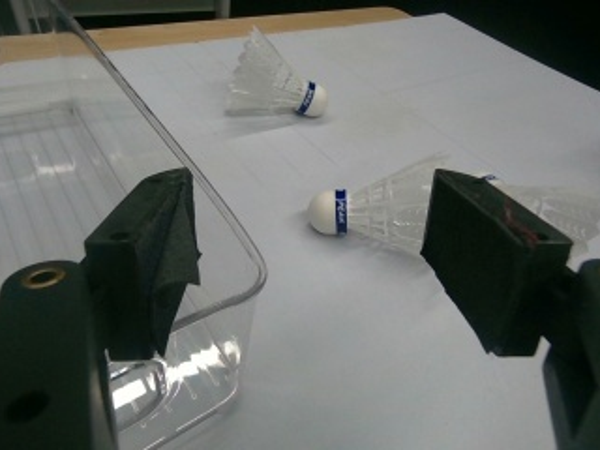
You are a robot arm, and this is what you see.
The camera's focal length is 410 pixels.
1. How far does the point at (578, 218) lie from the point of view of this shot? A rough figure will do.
about 23 centimetres
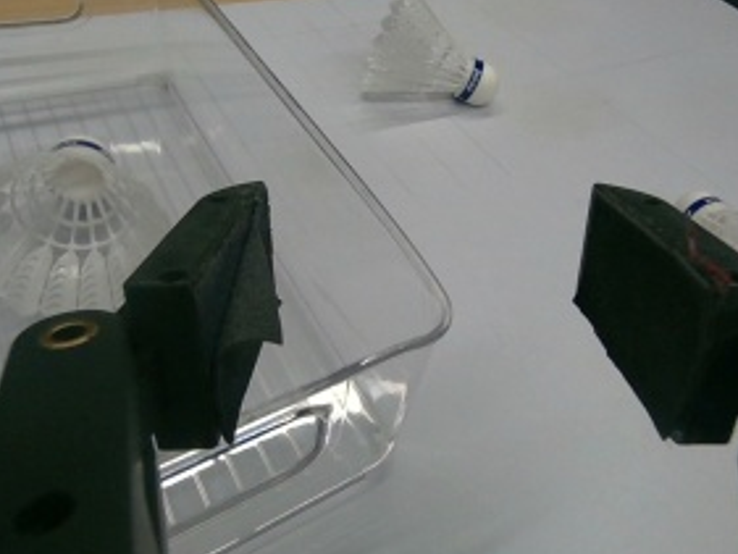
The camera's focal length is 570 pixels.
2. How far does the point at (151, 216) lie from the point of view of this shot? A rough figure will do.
about 25 centimetres
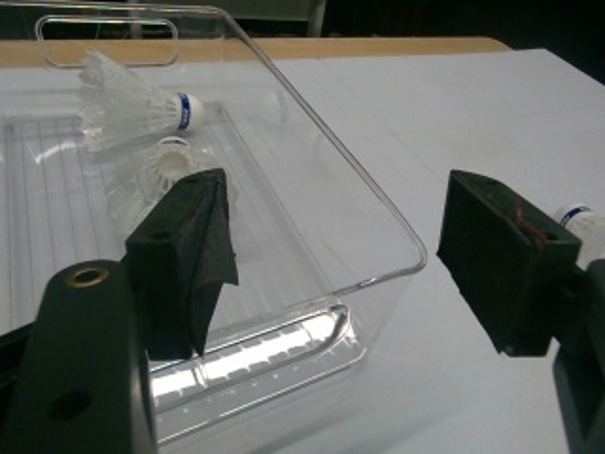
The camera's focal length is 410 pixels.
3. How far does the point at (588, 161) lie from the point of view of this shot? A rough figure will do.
about 40 centimetres
